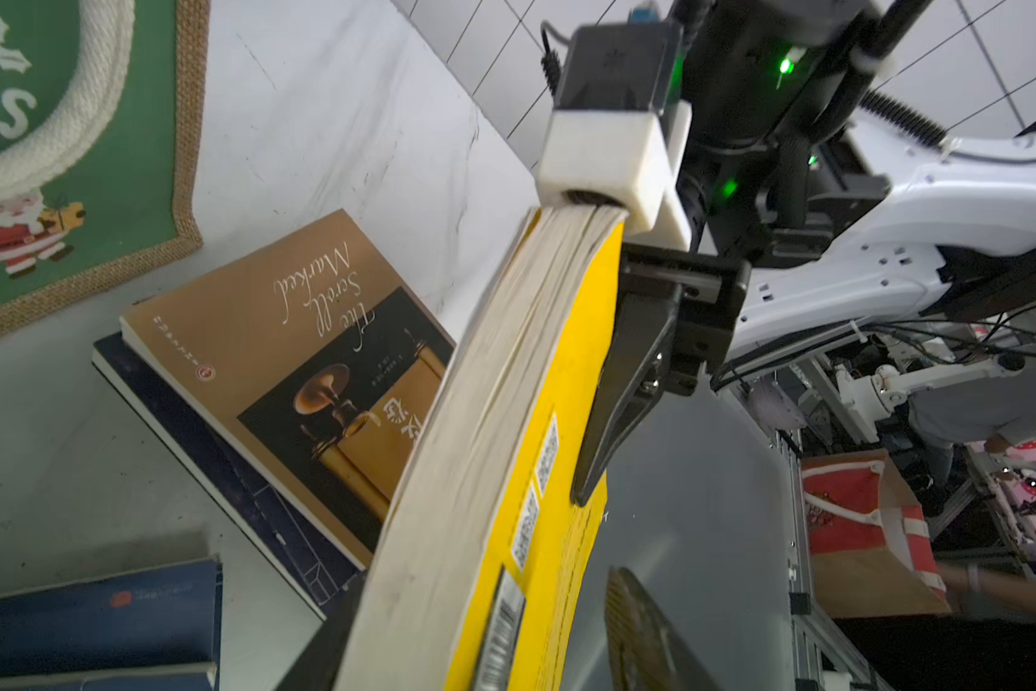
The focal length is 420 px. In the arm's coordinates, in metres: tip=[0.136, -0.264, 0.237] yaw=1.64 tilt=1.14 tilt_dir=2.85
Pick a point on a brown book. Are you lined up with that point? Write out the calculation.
Brown book: pixel (293, 338)
Going straight down, the gripper lands at: (263, 611)
Gap right in the image ~ -0.035 m (as if seen from straight overhead; perspective puts the point's pixel right of the landing spot)
Gap up in the image ~ 0.123 m
Image right, in the arm's axes = (cos(yaw), sin(yaw)) = (cos(1.64), sin(1.64)) = (-0.069, 0.998)
Image up, in the arm's axes = (-sin(yaw), cos(yaw)) = (-0.998, -0.069)
Move = gap right * image right + gap up * image up = -0.035 * (-0.069, 0.998) + 0.123 * (-0.998, -0.069) = (-0.120, -0.043) m
New position = tip + move = (0.136, -0.264) + (-0.120, -0.043) = (0.016, -0.307) m
Length of the move = sqrt((-0.120)**2 + (-0.043)**2) = 0.127 m
Lined up (within 0.02 m)? 0.127 >= 0.02, so no
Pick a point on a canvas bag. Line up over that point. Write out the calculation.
Canvas bag: pixel (2, 140)
Going straight down, the gripper lands at: (263, 611)
Gap right in the image ~ -0.159 m
Gap up in the image ~ 0.148 m
Image right, in the arm's axes = (cos(yaw), sin(yaw)) = (cos(1.64), sin(1.64)) = (-0.069, 0.998)
Image up, in the arm's axes = (-sin(yaw), cos(yaw)) = (-0.998, -0.069)
Move = gap right * image right + gap up * image up = -0.159 * (-0.069, 0.998) + 0.148 * (-0.998, -0.069) = (-0.137, -0.169) m
New position = tip + move = (0.136, -0.264) + (-0.137, -0.169) = (-0.001, -0.433) m
Length of the move = sqrt((-0.137)**2 + (-0.169)**2) = 0.218 m
Lined up before the move (within 0.02 m)? 0.218 >= 0.02, so no
